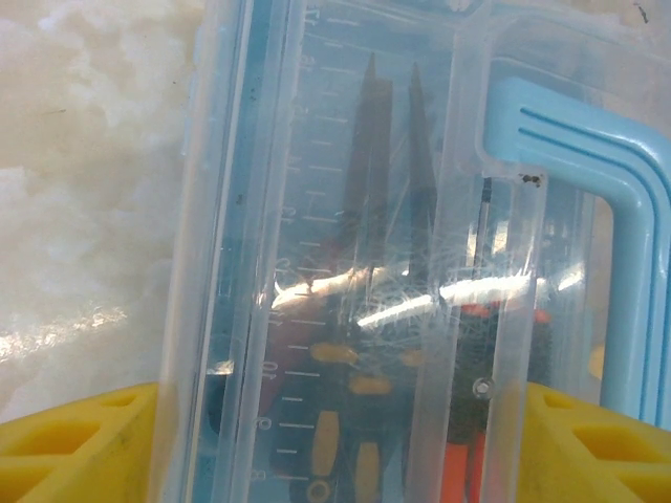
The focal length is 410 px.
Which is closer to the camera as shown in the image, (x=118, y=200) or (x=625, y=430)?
(x=625, y=430)

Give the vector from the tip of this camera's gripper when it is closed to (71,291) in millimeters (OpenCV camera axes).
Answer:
(-114, -18, 87)

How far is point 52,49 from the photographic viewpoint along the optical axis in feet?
0.582

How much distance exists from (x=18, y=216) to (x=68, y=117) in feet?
0.157

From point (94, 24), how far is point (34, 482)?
196 millimetres

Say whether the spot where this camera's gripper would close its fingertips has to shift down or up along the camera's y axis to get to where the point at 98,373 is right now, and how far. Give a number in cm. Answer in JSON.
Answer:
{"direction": "down", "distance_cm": 1.9}

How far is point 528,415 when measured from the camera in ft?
0.247

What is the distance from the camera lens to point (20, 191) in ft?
0.570

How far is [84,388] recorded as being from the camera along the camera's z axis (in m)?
0.182

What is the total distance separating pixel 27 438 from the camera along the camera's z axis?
6.3cm

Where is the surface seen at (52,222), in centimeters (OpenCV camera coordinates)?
(-12.0, -1.4, 17.8)

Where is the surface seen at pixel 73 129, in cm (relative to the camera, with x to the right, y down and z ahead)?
(-11.2, -5.5, 18.0)

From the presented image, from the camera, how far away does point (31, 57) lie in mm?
175

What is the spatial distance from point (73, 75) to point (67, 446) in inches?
6.81

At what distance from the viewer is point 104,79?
184 mm

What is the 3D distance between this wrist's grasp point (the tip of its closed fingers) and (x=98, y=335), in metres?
0.138

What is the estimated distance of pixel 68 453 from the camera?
0.066m

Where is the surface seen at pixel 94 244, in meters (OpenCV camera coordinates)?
(-0.104, -0.005, 0.183)

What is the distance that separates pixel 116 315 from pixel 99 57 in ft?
0.383

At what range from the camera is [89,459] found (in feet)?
0.197

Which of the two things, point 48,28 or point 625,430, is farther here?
point 48,28

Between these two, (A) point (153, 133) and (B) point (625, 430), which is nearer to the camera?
(B) point (625, 430)

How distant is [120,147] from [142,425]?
0.151 m

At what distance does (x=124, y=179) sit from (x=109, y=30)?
2.65 inches

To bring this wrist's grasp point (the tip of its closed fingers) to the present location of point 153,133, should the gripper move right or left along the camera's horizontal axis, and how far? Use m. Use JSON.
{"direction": "left", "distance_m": 0.082}
